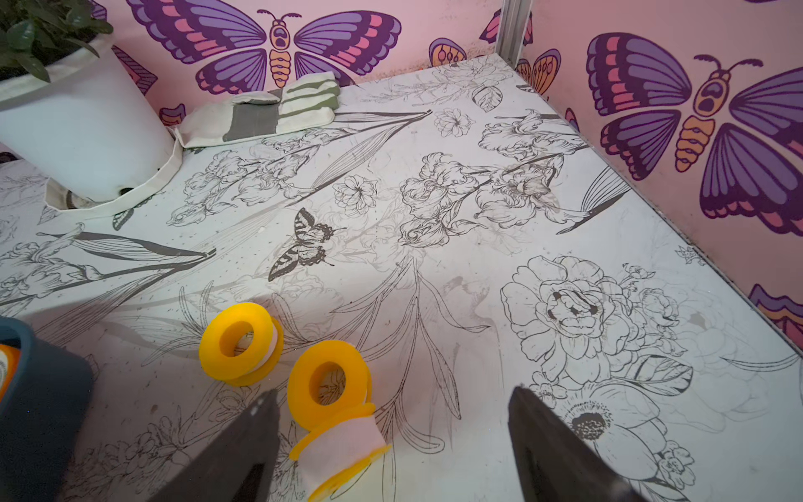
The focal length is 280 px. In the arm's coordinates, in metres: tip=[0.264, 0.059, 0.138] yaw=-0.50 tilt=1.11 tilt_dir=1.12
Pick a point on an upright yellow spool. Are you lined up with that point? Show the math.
Upright yellow spool: pixel (300, 404)
Spot straight below the gripper: (414, 442)
Offset right in the picture ≈ -0.078 m
Offset up in the picture ≈ 0.019 m
Picture right, in the arm's axes = (cos(yaw), sin(yaw)) = (cos(-0.50), sin(-0.50)) = (0.878, -0.479)
Picture up, in the arm's axes = (-sin(yaw), cos(yaw)) = (0.479, 0.878)
Move = offset right · picture right + offset up · picture up = -0.078 · (0.878, -0.479) + 0.019 · (0.479, 0.878) = (-0.059, 0.054) m
Goal = tip + move = (0.264, 0.059) + (-0.059, 0.054) = (0.205, 0.113) m
Length of the move = √((-0.059)² + 0.054²) = 0.080 m
Lined up (within 0.02 m)? 0.080 ≥ 0.02, so no
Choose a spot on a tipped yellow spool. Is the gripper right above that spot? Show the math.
Tipped yellow spool: pixel (343, 451)
Spot straight below the gripper: (414, 442)
Offset right in the picture ≈ -0.037 m
Offset up in the picture ≈ -0.008 m
Picture right, in the arm's axes = (cos(yaw), sin(yaw)) = (cos(-0.50), sin(-0.50)) = (0.878, -0.479)
Picture up, in the arm's axes = (-sin(yaw), cos(yaw)) = (0.479, 0.878)
Move = offset right · picture right + offset up · picture up = -0.037 · (0.878, -0.479) + (-0.008) · (0.479, 0.878) = (-0.036, 0.011) m
Goal = tip + move = (0.264, 0.059) + (-0.036, 0.011) = (0.228, 0.070) m
Length of the move = √((-0.036)² + 0.011²) = 0.038 m
Lined up (within 0.02 m)? 0.038 ≥ 0.02, so no
